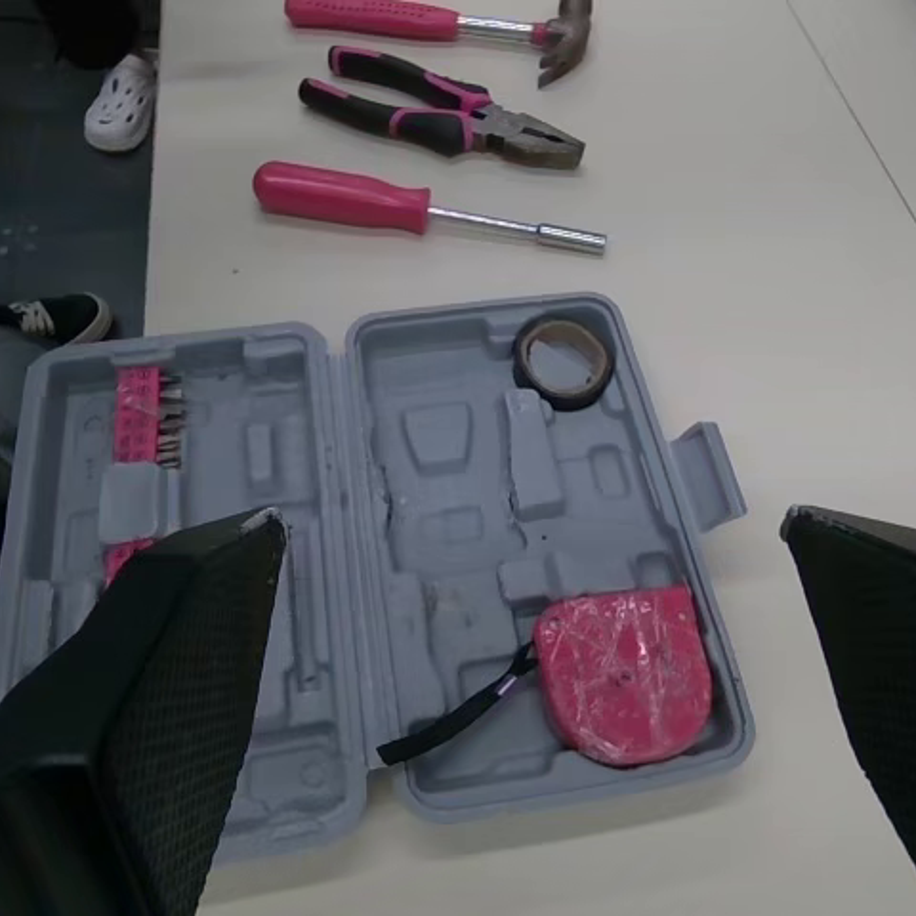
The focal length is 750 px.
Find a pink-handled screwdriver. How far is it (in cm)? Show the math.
Location: (310, 191)
Opposite edges: (255, 183), (605, 241)
Apparent span = √((605 − 255)² + (241 − 183)²) = 355 px
Real span ≈ 16.6 cm
Distance from the camera = focal length × real span ÷ apparent span = 750 × 16.6 ÷ 355 = 35.1 cm
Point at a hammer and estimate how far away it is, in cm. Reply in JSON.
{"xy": [563, 37], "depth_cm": 40.7}
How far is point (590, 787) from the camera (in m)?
0.234
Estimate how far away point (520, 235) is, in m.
0.352
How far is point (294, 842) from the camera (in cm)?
21.9
